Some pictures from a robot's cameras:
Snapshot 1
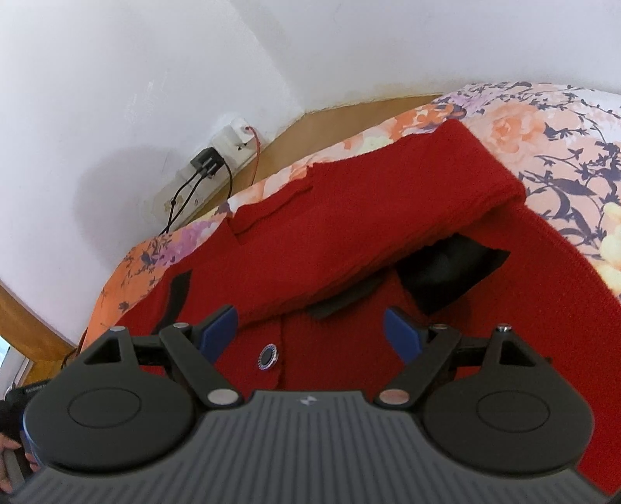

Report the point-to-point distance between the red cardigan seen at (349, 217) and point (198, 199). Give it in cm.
~39.2 cm.
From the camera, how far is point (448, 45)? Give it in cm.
~32.3 cm.
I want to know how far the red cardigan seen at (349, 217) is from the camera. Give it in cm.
~25.8 cm.
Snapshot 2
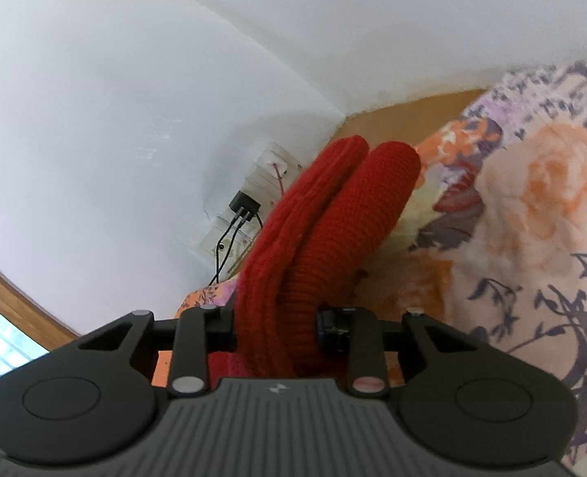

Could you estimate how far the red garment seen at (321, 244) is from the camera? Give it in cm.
~12.2 cm.
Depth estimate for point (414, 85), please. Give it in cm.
~37.7 cm.
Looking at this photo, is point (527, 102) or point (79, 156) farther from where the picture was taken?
Point (79, 156).
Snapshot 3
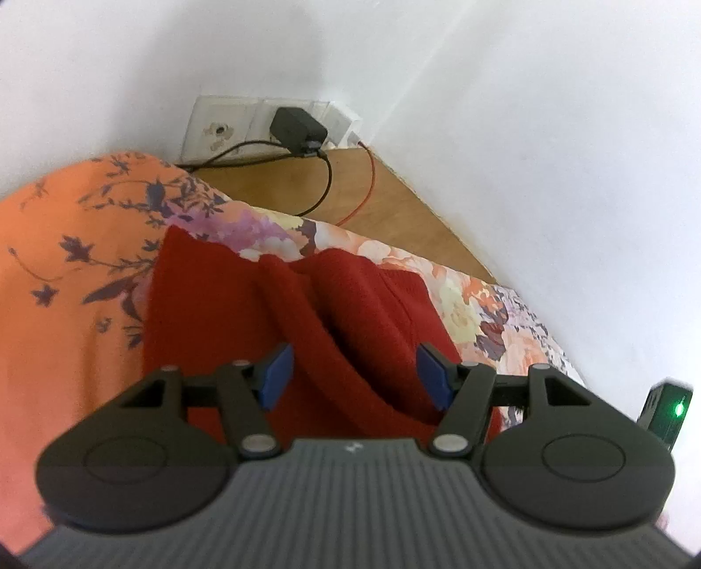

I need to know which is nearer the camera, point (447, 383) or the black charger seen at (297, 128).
Point (447, 383).
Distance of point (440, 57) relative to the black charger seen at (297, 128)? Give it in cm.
~34.7 cm.
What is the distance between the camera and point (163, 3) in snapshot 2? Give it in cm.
~44.2 cm.
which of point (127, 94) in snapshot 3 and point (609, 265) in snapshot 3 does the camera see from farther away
Point (609, 265) in snapshot 3.
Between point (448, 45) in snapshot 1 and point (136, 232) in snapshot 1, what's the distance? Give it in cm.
~62.6 cm.
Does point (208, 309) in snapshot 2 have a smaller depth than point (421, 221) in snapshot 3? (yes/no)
Yes.
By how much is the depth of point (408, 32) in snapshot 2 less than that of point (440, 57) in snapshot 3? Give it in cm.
19.9 cm.
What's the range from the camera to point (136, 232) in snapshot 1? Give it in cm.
~48.5 cm.
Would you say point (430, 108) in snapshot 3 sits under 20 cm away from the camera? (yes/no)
No.
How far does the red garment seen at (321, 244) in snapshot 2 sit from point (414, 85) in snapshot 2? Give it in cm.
~37.6 cm.
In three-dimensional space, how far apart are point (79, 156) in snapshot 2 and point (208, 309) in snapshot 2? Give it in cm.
~57.3 cm.
